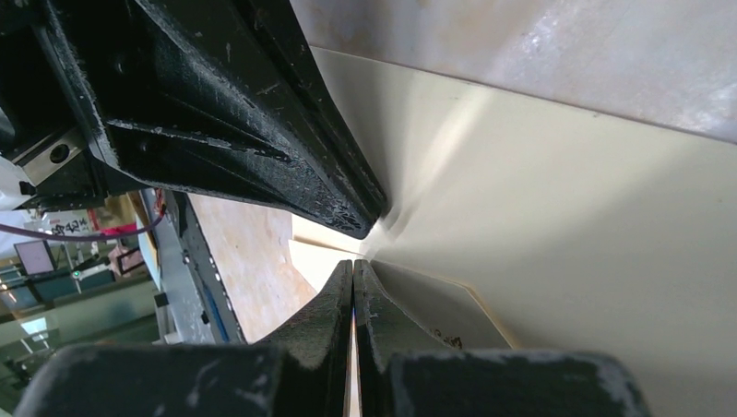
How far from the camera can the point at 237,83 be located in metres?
0.09

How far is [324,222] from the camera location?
0.426 feet

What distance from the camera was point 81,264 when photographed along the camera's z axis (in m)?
3.15

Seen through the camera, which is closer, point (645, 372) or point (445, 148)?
point (645, 372)

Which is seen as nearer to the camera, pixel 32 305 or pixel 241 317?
pixel 241 317

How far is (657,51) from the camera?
6.3cm

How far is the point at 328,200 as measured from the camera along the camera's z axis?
0.12m

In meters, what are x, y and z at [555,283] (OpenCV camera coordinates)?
(0.041, 0.016, 0.087)

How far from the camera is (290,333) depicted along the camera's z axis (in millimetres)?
80

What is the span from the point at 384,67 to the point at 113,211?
41.64 inches

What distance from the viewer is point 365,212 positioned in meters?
0.12

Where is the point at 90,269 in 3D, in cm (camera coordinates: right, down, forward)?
(-220.3, 48.7, 311.5)

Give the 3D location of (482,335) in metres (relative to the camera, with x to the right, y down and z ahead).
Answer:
(0.031, 0.035, 0.109)

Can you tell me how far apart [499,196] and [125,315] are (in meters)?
5.55

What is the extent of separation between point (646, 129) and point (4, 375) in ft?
20.84

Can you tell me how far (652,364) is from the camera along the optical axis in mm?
74

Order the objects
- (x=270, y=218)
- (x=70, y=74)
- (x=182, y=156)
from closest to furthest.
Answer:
(x=70, y=74) → (x=182, y=156) → (x=270, y=218)

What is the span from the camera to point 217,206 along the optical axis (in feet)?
1.08

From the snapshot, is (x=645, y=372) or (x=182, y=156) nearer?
(x=645, y=372)

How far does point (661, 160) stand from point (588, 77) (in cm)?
1.9

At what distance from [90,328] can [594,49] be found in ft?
18.54

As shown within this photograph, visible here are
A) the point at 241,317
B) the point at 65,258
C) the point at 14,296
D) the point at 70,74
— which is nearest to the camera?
the point at 70,74

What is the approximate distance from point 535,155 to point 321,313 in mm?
59
